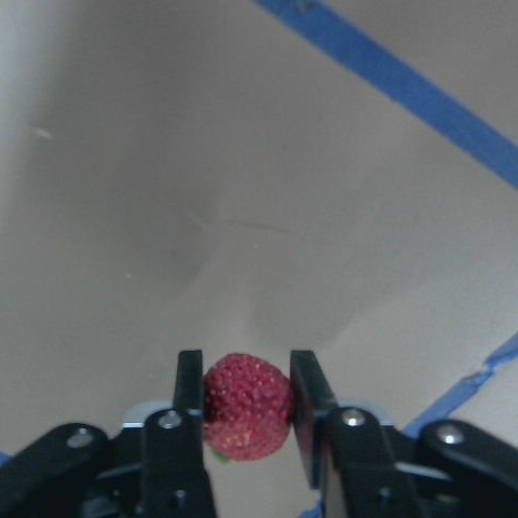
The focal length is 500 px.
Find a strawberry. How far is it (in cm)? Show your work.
Location: (249, 398)
Opposite edges: (248, 355), (248, 460)
Span in the image = 460 − 355 = 105 px
Actual span ≈ 2.9 cm
Distance from the camera = focal length × actual span ÷ span in the image = 500 × 2.9 ÷ 105 = 13.8 cm
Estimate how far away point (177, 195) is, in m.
0.167
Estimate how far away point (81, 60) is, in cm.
14.8
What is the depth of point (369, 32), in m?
0.138
